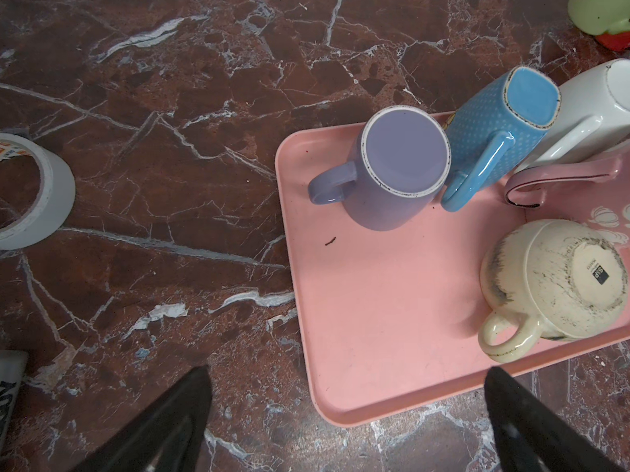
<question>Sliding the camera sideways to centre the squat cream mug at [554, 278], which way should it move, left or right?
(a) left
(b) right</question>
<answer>b</answer>
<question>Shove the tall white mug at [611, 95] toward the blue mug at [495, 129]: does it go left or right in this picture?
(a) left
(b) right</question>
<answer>a</answer>
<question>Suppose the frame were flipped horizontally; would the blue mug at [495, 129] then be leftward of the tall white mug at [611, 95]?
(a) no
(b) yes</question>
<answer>a</answer>
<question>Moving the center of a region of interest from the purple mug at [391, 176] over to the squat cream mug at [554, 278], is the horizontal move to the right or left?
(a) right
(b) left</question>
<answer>a</answer>
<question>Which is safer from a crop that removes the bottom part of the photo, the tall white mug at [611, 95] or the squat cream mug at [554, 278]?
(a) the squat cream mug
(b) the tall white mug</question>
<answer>b</answer>
